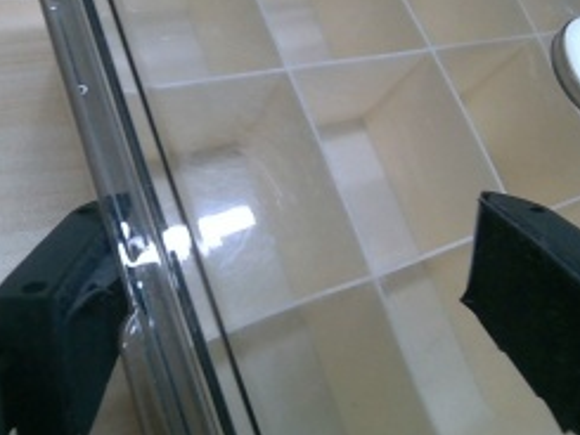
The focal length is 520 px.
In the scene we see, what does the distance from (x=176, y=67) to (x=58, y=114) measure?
45 mm

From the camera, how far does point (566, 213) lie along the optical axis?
198 millimetres

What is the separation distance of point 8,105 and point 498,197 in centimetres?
14.9

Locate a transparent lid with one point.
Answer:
(311,133)

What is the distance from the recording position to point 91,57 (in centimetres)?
9.1

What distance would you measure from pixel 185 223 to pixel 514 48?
14.4cm

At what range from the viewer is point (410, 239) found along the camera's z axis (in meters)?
0.203

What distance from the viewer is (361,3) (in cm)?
19.3

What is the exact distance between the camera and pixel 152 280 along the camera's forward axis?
3.01 inches

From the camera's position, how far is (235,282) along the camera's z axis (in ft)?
0.556

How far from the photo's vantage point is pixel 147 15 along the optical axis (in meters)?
0.183

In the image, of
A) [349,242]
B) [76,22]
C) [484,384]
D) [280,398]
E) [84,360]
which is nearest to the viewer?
[84,360]

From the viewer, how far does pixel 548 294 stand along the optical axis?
0.261 feet

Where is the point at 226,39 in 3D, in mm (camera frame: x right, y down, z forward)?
(-22, -62, 173)

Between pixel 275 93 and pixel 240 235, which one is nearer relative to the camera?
pixel 275 93

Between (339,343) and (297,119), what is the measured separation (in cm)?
6.8

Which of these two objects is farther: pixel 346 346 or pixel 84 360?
pixel 346 346

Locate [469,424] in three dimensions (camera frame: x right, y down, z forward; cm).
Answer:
(6.3, 7.3, 19.0)
